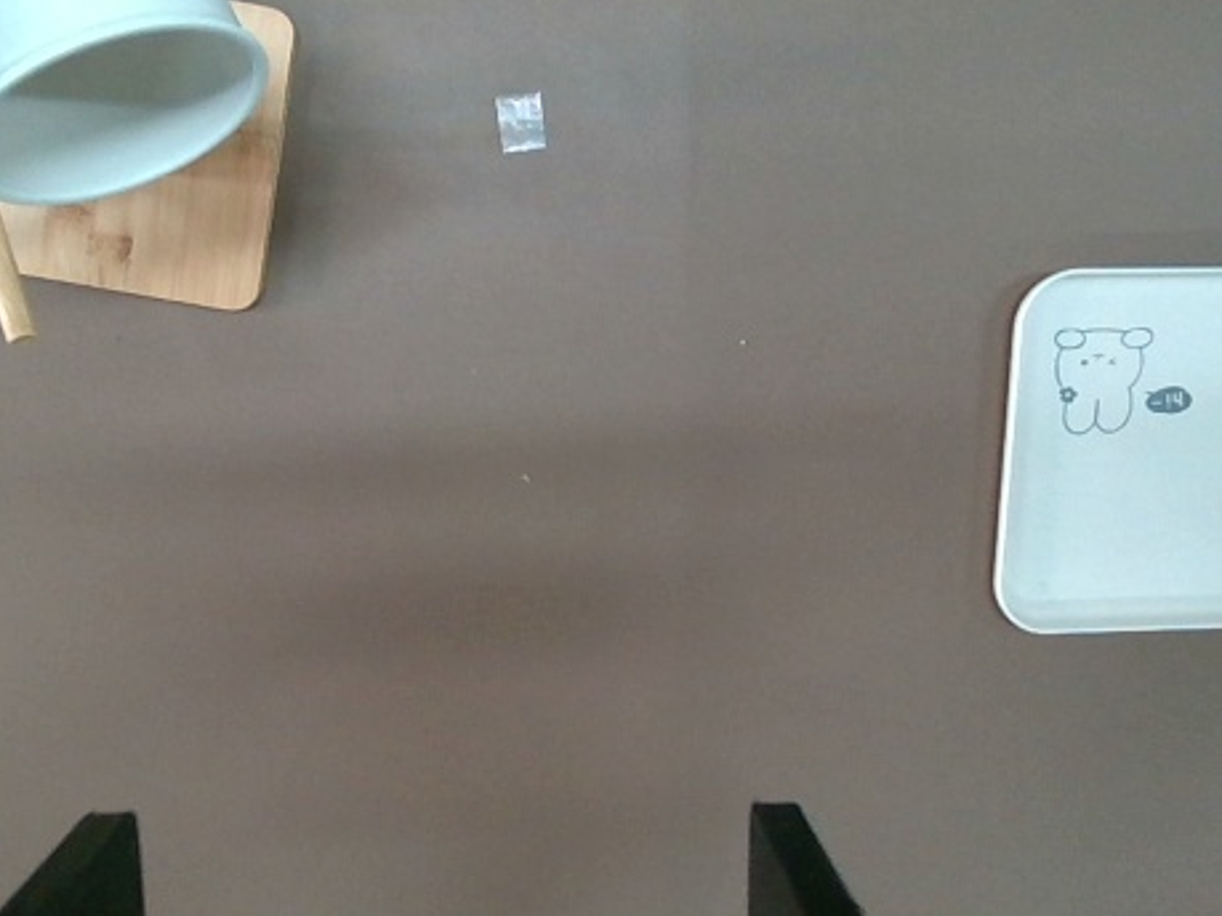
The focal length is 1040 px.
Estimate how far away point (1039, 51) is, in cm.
56.4
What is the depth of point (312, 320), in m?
0.57
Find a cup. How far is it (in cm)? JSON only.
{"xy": [78, 43], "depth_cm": 26.3}
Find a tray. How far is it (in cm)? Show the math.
Pixel: (1180, 480)
Edge pixels: (1178, 270), (1178, 627)
Apparent size = 627 - 270 = 357 px
True size ≈ 21.6 cm
Distance = focal length × true size / apparent size = 1040 × 21.6 / 357 = 62.9 cm
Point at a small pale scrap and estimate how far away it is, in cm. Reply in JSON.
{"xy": [517, 110], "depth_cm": 55.6}
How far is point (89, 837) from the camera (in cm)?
13.7
